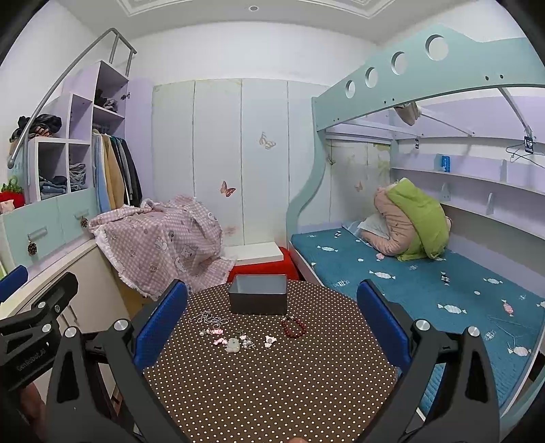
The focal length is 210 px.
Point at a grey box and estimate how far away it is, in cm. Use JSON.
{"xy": [258, 300], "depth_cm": 48.4}
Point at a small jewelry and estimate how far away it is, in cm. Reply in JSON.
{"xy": [233, 346], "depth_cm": 38.4}
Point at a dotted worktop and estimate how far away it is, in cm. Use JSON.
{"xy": [273, 392], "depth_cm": 27.5}
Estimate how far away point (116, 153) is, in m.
1.107
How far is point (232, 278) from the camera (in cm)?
149.4
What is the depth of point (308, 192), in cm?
181.6
